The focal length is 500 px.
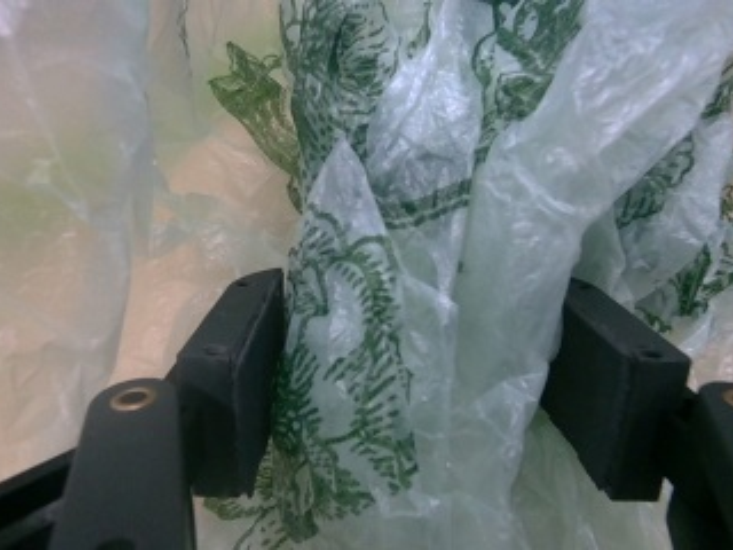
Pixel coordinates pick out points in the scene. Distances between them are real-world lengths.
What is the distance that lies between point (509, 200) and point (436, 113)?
0.061 ft

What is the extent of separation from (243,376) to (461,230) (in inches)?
1.57

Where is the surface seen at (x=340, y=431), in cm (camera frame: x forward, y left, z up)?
(7.7, 0.4, -2.4)

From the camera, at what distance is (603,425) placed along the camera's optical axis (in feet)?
0.247

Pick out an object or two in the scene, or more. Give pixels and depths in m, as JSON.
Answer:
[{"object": "bag", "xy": [427, 173], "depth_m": 0.079}]

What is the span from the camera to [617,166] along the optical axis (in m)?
0.075

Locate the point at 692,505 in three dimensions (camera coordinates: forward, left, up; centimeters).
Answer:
(6.6, -4.3, -3.0)

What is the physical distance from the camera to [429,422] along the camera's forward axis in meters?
0.075

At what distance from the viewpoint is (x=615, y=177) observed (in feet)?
0.248

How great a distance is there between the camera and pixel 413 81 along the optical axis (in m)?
0.081

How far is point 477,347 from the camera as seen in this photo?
0.078 meters

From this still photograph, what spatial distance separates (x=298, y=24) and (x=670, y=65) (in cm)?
6.0

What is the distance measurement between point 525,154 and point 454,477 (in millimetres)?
51

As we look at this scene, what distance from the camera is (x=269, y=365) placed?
85mm

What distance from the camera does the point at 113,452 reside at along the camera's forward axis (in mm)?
58
